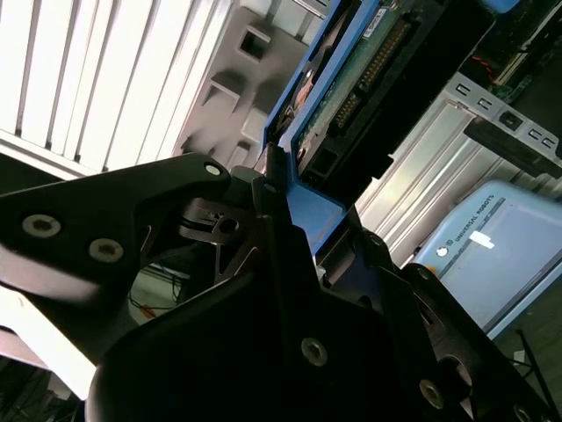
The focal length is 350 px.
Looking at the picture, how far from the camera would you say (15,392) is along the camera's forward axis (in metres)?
1.706

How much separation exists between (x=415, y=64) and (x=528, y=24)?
31.1 cm

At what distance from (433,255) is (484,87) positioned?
0.285 metres

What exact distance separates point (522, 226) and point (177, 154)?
489 millimetres

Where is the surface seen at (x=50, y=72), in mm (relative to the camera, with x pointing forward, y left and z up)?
(424, 284, 168)

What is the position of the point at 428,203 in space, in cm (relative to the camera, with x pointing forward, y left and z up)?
(50.4, -21.7, 0.8)

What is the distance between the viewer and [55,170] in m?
0.492

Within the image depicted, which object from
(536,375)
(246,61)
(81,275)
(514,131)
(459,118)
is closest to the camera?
(81,275)

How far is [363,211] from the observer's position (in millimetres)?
514

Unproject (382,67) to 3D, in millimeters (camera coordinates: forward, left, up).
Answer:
(116, -34, 48)

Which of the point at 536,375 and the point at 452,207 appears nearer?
the point at 452,207

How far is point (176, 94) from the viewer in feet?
1.428

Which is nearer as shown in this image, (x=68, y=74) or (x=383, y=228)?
(x=68, y=74)

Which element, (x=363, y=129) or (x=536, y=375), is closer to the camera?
(x=363, y=129)

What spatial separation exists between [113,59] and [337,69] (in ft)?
1.235

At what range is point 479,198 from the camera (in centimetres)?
45.6

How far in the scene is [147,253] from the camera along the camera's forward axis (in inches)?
3.75

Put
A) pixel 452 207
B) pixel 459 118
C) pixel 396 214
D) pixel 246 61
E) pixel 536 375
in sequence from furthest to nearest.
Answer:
pixel 536 375, pixel 396 214, pixel 452 207, pixel 459 118, pixel 246 61

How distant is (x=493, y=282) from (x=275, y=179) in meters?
0.549

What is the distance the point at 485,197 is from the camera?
0.454 m

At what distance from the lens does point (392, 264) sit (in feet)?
0.394

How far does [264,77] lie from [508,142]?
0.267 m

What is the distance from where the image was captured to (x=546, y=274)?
537mm
